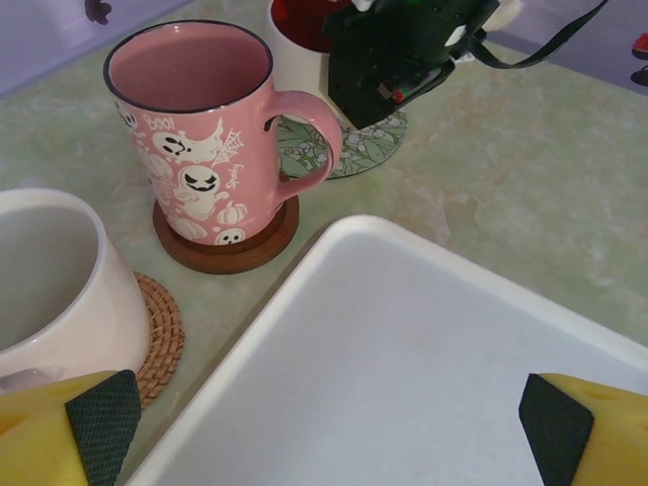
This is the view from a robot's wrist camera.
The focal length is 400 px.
Question: If the robot kept only the right half of the image, would the cup still be visible?
Answer: no

Question: If this photo were rotated 180 degrees, which side would the cup be on, right or left?
Answer: right

